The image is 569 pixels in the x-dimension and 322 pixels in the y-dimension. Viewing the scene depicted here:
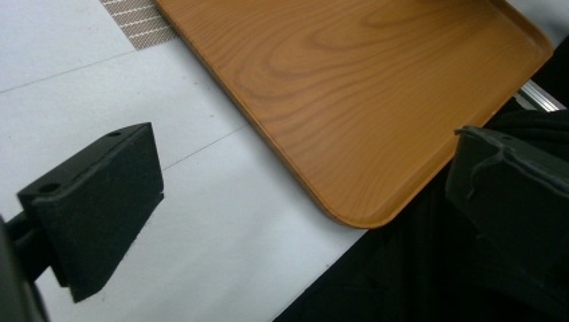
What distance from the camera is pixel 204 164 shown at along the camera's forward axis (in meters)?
0.183

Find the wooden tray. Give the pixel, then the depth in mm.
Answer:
[349, 86], 242 mm

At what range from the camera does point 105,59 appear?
0.197m

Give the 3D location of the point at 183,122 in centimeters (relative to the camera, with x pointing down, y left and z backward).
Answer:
(-2.5, 6.7, -19.2)

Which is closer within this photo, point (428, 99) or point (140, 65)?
point (140, 65)

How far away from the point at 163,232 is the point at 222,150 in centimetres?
6.1

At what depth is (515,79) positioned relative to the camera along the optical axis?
0.307 m

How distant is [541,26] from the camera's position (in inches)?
15.12

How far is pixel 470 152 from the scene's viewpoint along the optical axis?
0.079 meters

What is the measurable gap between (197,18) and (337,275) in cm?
21.8

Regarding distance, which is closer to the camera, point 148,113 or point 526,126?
point 148,113

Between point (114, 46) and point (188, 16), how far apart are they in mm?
61

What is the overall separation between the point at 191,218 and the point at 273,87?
0.113 meters

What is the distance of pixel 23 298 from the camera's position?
0.042 metres

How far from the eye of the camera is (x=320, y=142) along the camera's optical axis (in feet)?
0.689

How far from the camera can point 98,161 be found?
6.5 cm

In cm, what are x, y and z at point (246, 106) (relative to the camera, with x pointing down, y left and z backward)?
(-3.8, 2.6, -20.0)

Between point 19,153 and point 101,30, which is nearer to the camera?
point 19,153
